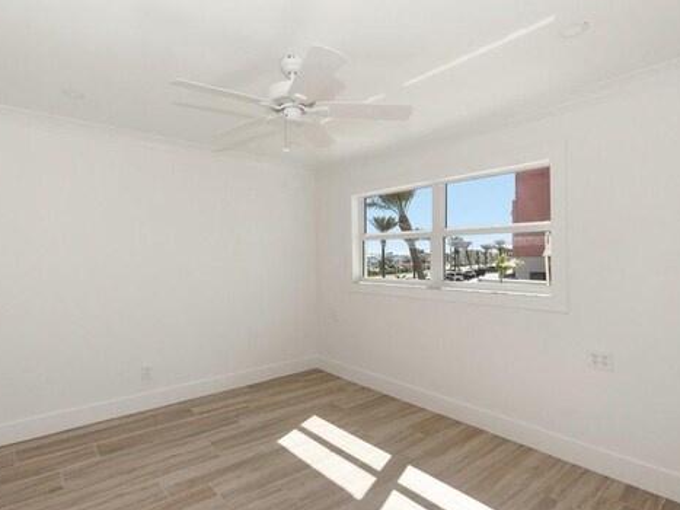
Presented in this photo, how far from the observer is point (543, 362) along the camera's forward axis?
3.01 meters

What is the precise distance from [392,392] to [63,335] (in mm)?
3066

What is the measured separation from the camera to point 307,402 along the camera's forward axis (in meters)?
3.78

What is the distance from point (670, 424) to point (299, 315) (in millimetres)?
3356

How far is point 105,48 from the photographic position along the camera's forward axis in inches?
80.3

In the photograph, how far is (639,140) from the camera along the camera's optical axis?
2.64 meters

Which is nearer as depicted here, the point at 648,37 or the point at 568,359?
the point at 648,37

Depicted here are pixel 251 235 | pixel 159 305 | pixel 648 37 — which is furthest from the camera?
pixel 251 235

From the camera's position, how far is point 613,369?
2704 millimetres

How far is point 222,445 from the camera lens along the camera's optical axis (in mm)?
2878

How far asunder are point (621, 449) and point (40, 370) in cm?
419

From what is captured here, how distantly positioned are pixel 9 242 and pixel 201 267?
5.19ft

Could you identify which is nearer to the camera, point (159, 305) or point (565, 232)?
point (565, 232)

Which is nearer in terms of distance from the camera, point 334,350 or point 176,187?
point 176,187

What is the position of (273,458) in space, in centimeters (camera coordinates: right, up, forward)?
(-49, -145, 273)

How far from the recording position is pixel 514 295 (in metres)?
3.20

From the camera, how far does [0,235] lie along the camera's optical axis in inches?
108

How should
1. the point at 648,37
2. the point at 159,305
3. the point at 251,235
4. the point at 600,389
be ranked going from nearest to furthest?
the point at 648,37 → the point at 600,389 → the point at 159,305 → the point at 251,235

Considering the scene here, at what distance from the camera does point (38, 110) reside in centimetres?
282

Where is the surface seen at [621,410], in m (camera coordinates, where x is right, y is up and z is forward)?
(1.77, -0.99, 2.67)

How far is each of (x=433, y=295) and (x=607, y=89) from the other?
1955 mm

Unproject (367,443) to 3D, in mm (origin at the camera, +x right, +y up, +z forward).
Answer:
(194, -1452, 3015)

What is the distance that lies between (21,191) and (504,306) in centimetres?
390
